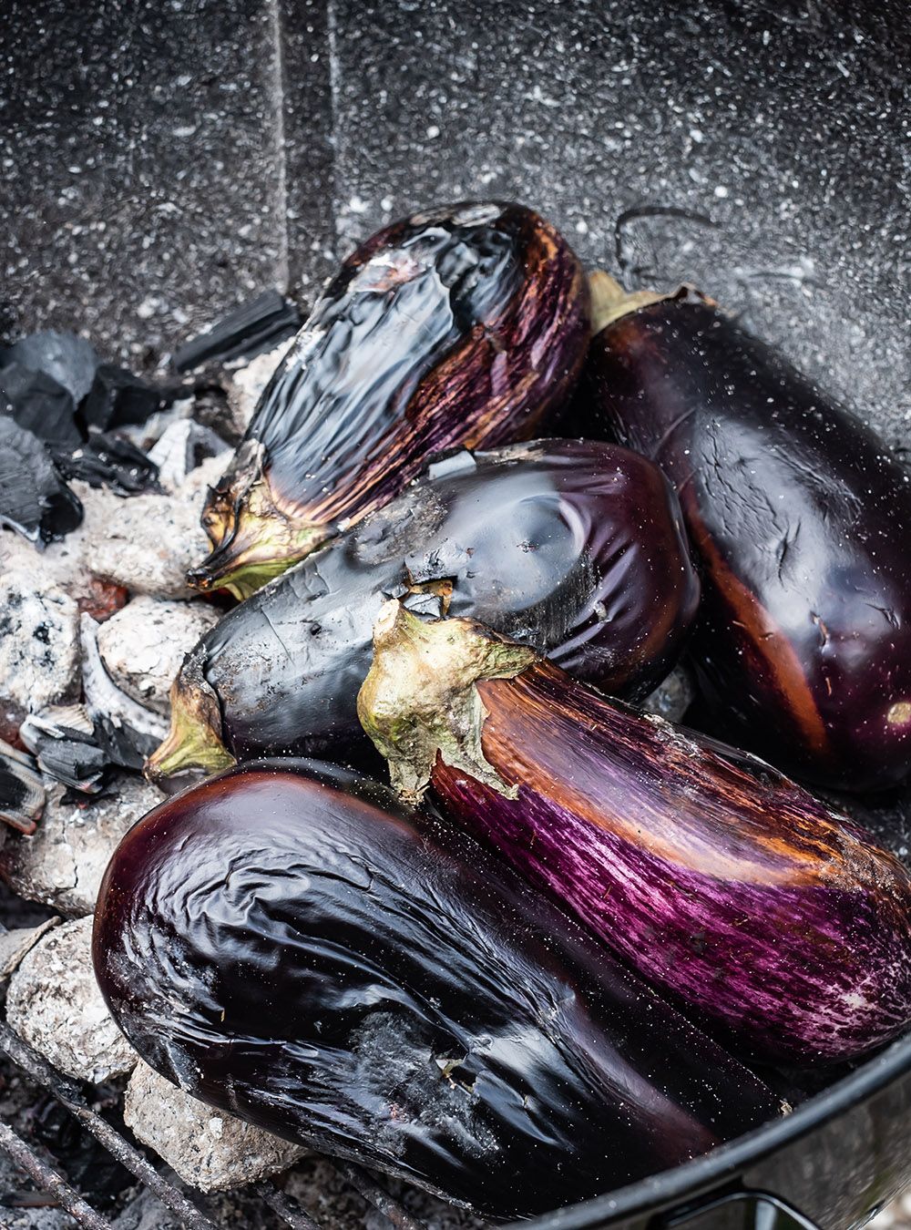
The breadth of the black charcoal piece near (241, 333) is about 1.9 cm.
The camera depth at the black charcoal piece near (241, 333) is 69.7 cm.
Judging from the image, the black charcoal piece near (241, 333) is about 5.5 cm long.
